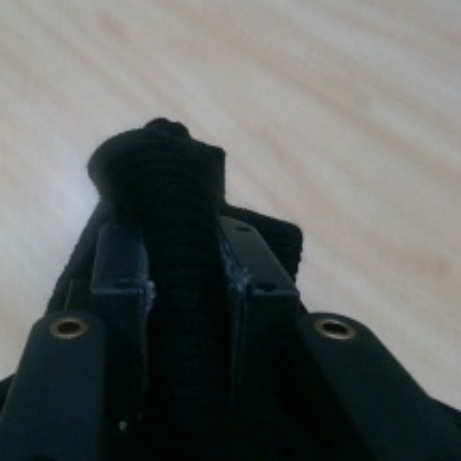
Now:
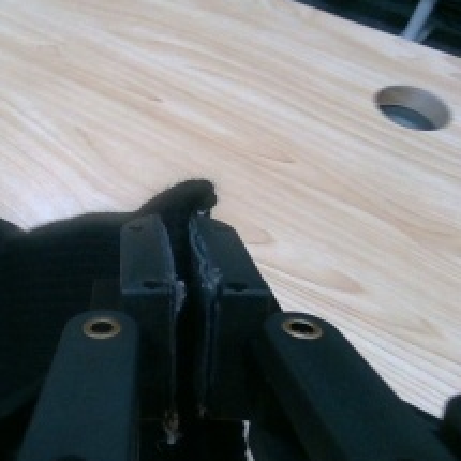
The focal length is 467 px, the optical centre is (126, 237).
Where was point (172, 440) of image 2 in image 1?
moved
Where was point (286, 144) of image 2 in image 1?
out of view
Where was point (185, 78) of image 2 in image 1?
[402, 75]
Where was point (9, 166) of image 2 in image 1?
hidden
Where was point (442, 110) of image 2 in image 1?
out of view
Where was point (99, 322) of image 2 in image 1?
on the gripper
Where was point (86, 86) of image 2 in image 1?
[272, 71]
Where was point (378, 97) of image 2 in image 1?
out of view
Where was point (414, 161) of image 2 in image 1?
out of view
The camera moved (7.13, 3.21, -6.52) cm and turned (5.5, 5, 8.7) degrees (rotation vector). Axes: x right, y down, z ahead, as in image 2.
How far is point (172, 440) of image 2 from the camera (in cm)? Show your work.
Same point in image 1: it moved, so can't triangulate
Estimated depth ≈ 8.7 cm
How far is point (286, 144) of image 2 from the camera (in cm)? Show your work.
Same point in image 1: out of view, so can't triangulate
Estimated depth ≈ 29.3 cm
